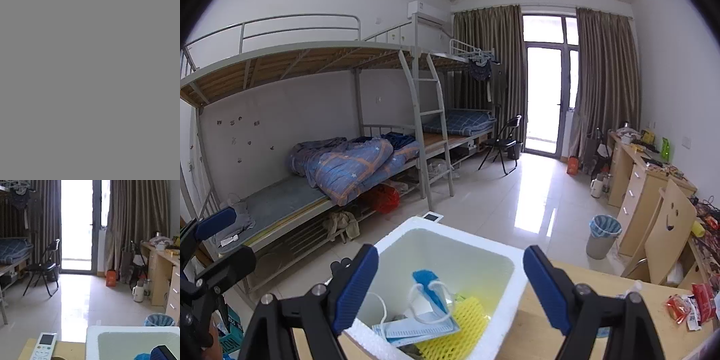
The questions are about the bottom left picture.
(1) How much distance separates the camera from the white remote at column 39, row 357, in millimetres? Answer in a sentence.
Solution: The depth of the white remote at column 39, row 357 is 438 millimetres.
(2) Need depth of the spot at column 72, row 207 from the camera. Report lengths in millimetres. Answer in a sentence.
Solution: The distance from the camera to the spot at column 72, row 207 is 3713 millimetres.
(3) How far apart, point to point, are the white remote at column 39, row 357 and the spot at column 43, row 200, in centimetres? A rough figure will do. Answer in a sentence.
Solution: A straight line from the white remote at column 39, row 357 to the spot at column 43, row 200 would be 344 centimetres long.
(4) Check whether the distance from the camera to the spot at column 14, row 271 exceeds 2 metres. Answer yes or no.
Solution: Yes
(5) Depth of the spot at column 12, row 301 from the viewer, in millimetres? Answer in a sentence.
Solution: The camera is separated from the spot at column 12, row 301 by 2520 millimetres.
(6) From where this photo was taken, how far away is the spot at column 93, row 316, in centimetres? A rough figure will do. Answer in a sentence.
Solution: The spot at column 93, row 316 has a depth from the camera of 230 centimetres.
